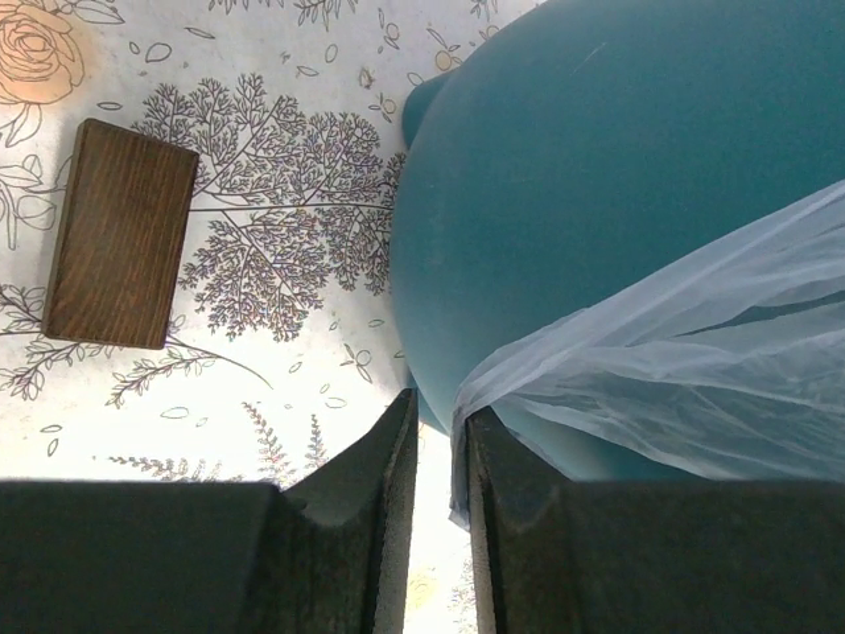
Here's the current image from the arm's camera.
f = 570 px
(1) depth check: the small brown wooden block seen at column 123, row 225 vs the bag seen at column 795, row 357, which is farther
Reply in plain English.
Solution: Looking at the small brown wooden block seen at column 123, row 225 and the bag seen at column 795, row 357, the one further back is the small brown wooden block.
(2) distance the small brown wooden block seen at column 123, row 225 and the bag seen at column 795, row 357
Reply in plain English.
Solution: A straight line from the small brown wooden block seen at column 123, row 225 to the bag seen at column 795, row 357 would be 165 millimetres long.
